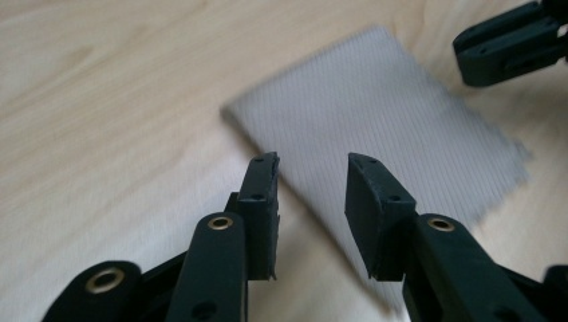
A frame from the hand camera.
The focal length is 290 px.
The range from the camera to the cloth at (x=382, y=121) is 6.7 inches.
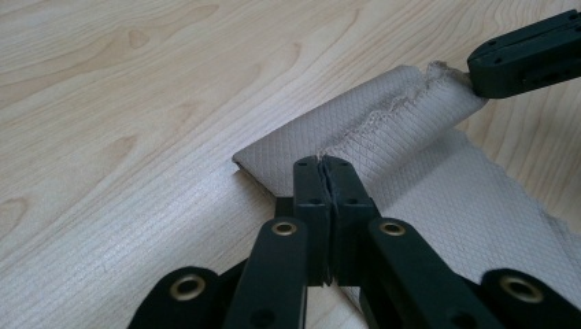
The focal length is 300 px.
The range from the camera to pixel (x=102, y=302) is 4.6 inches.
